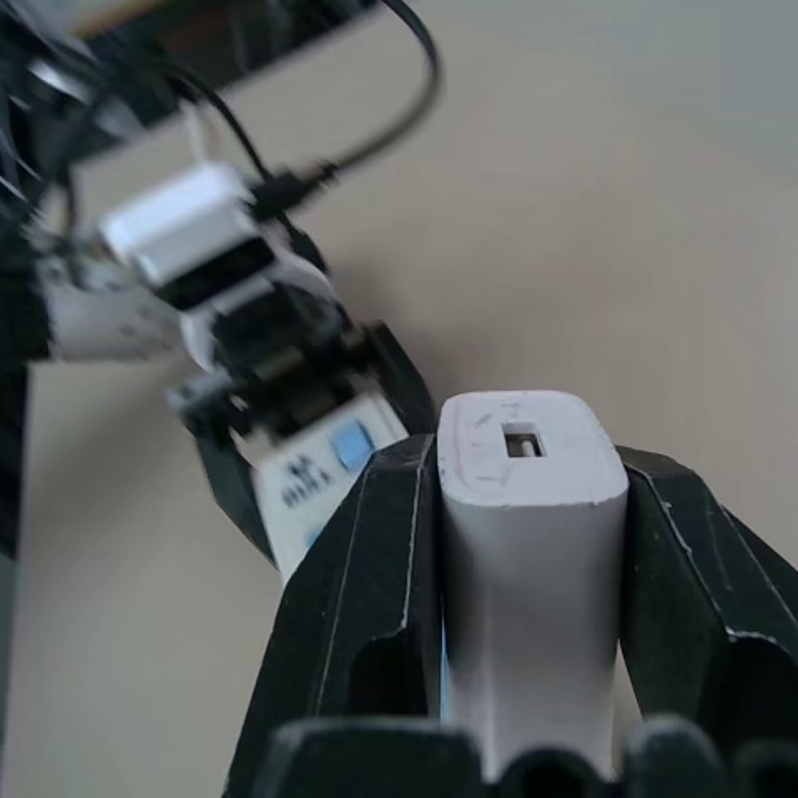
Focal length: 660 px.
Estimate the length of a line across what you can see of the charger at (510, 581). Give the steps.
True span ≈ 2.1 cm
Edge pixels: (448, 583), (619, 580)
Apparent span = √((619 − 448)² + (583 − 580)²) = 171 px
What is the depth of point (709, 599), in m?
0.061
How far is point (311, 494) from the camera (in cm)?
21.7
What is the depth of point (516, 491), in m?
0.075
